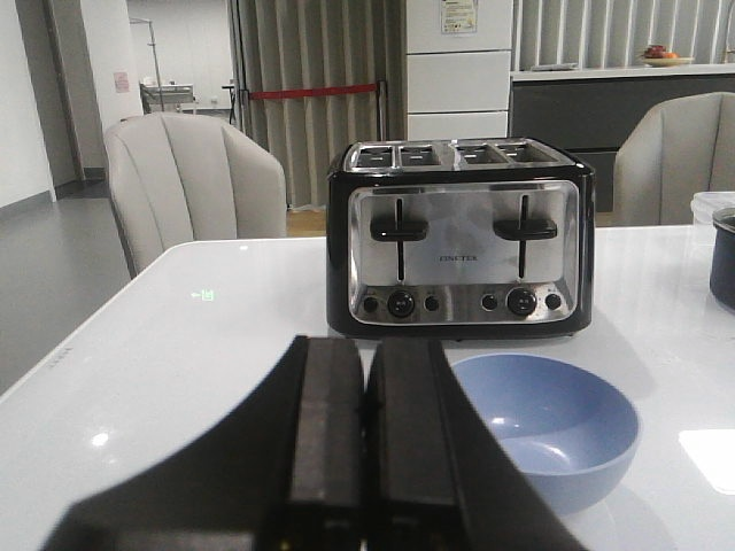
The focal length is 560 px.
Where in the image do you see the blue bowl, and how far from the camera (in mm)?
[551,431], 410 mm

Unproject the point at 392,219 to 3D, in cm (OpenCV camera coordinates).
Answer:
(2.2, -2.8, 52.6)

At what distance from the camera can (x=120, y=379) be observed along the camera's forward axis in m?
0.528

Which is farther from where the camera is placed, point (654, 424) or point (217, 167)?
point (217, 167)

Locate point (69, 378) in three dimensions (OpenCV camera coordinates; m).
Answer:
(-0.281, 0.120, 0.533)

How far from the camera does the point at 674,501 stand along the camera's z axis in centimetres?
35.8

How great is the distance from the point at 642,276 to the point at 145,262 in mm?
1170

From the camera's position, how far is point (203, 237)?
1627mm

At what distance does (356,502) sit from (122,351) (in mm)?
572

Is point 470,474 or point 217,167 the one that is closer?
point 470,474

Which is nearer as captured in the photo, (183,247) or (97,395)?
(97,395)

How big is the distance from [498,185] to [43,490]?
426 millimetres

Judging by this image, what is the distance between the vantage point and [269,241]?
93.2 centimetres

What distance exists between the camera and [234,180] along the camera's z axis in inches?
64.87

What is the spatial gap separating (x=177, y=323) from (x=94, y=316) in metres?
0.109

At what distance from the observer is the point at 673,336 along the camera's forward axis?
22.22 inches

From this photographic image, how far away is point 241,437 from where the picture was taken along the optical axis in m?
0.079

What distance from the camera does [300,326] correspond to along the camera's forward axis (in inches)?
24.48
